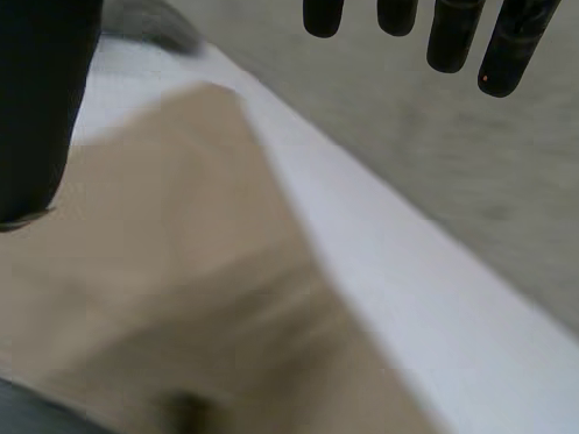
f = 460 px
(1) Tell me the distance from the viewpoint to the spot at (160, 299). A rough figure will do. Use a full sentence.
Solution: The distance between the camera and the spot at (160, 299) comes out to 30 cm.
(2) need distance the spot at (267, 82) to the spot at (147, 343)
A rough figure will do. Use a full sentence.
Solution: The real-world distance between the spot at (267, 82) and the spot at (147, 343) is approximately 62 cm.
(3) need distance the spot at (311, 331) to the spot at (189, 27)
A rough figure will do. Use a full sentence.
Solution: The segment joining the spot at (311, 331) and the spot at (189, 27) has a length of 58 cm.
